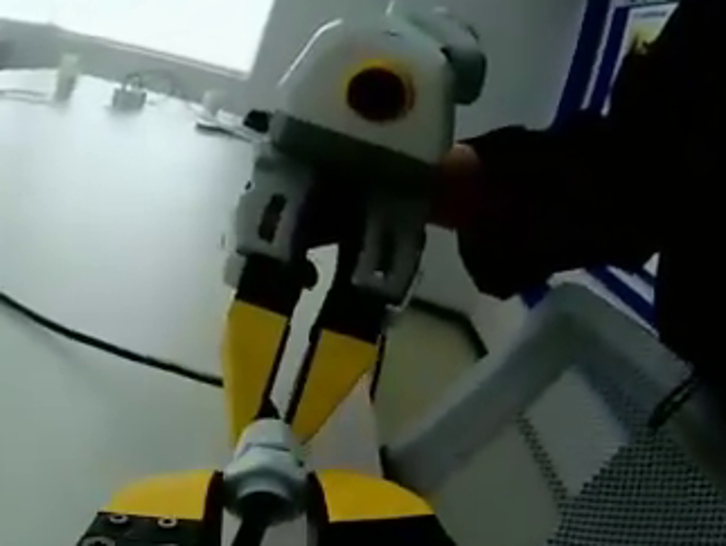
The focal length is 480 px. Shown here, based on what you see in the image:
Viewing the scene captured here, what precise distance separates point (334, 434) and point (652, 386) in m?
0.20

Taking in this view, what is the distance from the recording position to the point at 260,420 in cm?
13.5

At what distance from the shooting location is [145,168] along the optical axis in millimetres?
699

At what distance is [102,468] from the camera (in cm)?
20.0

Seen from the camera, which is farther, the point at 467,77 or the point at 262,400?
the point at 467,77

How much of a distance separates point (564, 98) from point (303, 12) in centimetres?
138.8

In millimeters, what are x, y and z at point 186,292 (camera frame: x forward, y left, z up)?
(398, 154, -17)

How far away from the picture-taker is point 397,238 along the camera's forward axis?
20.2 centimetres

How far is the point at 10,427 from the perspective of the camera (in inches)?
7.42

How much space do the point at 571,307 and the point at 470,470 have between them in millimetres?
115

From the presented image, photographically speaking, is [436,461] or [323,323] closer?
[323,323]

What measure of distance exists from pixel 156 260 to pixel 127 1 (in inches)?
89.31

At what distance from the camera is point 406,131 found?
191 mm

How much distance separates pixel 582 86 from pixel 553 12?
44.2 cm

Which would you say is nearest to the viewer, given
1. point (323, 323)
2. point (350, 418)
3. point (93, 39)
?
point (323, 323)

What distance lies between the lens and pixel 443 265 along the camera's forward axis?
8.929 ft

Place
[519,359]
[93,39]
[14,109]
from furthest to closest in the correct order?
[93,39] > [14,109] > [519,359]

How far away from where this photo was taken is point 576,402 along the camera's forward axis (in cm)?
24.5

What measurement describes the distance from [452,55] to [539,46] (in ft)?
8.14

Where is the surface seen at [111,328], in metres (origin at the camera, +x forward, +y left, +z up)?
(0.306, 0.178, -0.041)

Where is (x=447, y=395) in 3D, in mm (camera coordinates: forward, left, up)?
(307, -58, -81)

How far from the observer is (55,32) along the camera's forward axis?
74.70 inches
